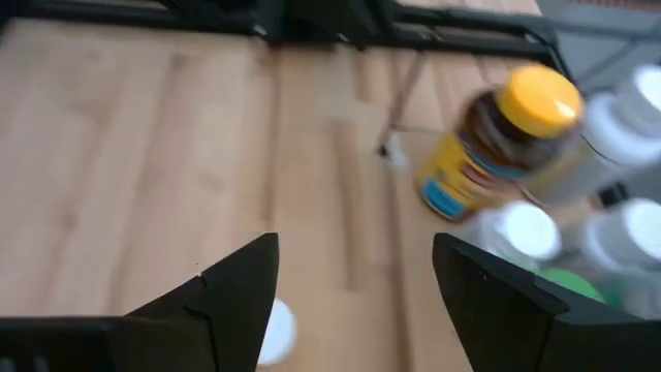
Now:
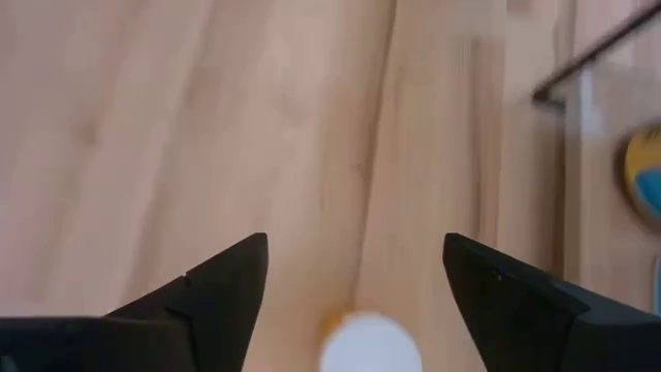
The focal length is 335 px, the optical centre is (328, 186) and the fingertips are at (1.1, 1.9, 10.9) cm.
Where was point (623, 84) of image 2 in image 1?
[417, 138]
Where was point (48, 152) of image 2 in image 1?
[36, 234]
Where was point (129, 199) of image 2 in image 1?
[101, 261]
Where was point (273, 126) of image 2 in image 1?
[200, 199]
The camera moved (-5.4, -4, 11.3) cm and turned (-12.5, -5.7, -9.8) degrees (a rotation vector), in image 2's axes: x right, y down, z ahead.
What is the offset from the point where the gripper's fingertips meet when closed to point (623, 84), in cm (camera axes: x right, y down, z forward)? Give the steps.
Same point in image 1: (417, 138)
Lens distortion: small
Corrected for the turn = (417, 138) rotated by (12.5, 5.7, 9.8) degrees = (474, 78)
Parallax in x = 474 - 623 = -149 px
Pixels from centre = 474 - 328 = 146 px
Depth = (focal length * move right - pixels from centre * move ahead) / parallax = (335 * (-5.4) - 146 * 11.3) / (-149) = (-1809 - 1649.8) / (-149) = -3458.8 / (-149) = 23.2 cm
Right of the camera ~ 20.7 cm
Down from the camera ~ -7.2 cm
From the fingertips = (right, down, depth) - fingertips = (20.7, -7.2, 23.2) - (1.1, 1.9, 10.9) = (19.6, -9.1, 12.3) cm
If I closed now, would that point be between the fingertips? no
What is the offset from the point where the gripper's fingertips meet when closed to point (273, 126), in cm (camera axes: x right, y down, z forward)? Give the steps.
Same point in image 1: (200, 199)
Lens distortion: small
Corrected for the turn = (200, 199) rotated by (12.5, 5.7, 9.8) degrees = (240, 107)
Parallax in x = 240 - 273 = -33 px
Pixels from centre = 240 - 328 = -88 px
Depth = (focal length * move right - pixels from centre * move ahead) / parallax = (335 * (-5.4) - (-88) * 11.3) / (-33) = (-1809 - (-994.4)) / (-33) = -814.6 / (-33) = 24.7 cm
Right of the camera = (x - centre x) * depth / focal length = (273 - 328) * 24.7 / 335 = -4.1 cm
Down from the camera = (y - centre y) * depth / focal length = (126 - 186) * 24.7 / 335 = -4.4 cm
From the fingertips = (right, down, depth) - fingertips = (-4.1, -4.4, 24.7) - (1.1, 1.9, 10.9) = (-5.2, -6.3, 13.8) cm
If I closed now, would that point be between the fingertips? no
